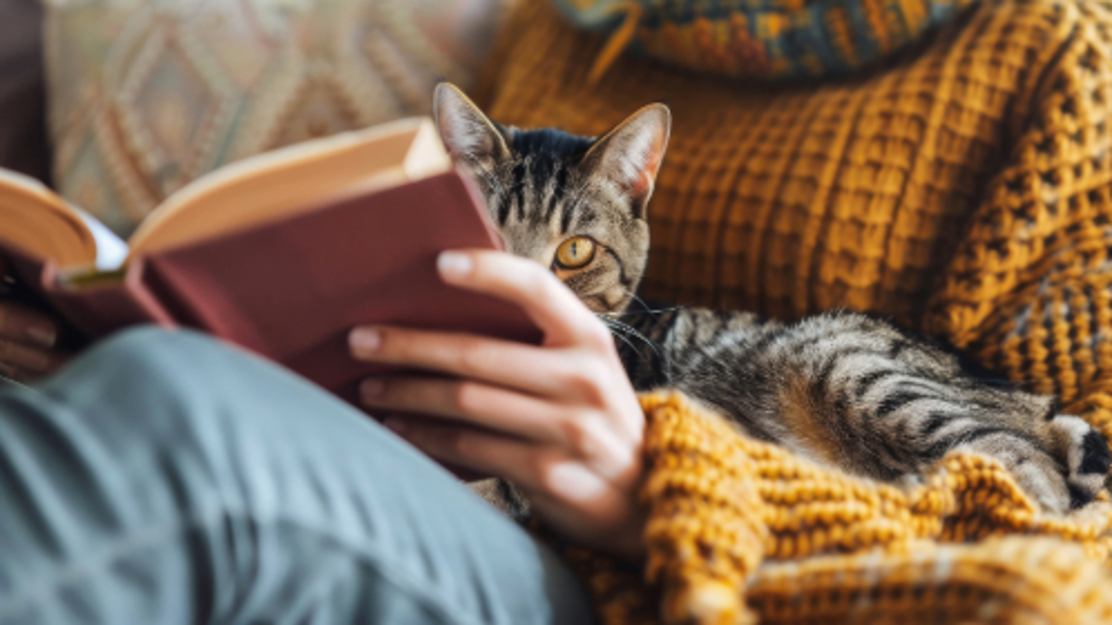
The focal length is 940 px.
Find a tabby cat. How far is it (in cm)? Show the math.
Position in the image: (744, 353)
Endpoints: (436, 119), (1086, 501)
Size in pixels = √((1086 − 436)² + (501 − 119)²) = 754 px
Actual size ≈ 36.0 cm
Distance = focal length × actual size / size in pixels = 940 × 36.0 / 754 = 44.9 cm
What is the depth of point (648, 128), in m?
0.443
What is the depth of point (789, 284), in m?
0.494
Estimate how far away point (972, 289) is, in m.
0.434
